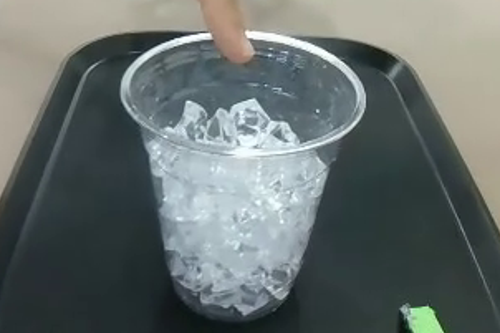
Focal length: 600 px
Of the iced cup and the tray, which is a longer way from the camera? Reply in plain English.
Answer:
Out of the iced cup and the tray, the one further from the camera is the tray.
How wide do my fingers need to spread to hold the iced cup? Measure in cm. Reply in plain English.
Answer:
The width across the iced cup works out to 7.4 centimeters.
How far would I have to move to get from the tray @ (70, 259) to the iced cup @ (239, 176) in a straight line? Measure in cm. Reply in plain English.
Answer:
The distance separating the tray @ (70, 259) and the iced cup @ (239, 176) is roughly 12.8 centimeters.
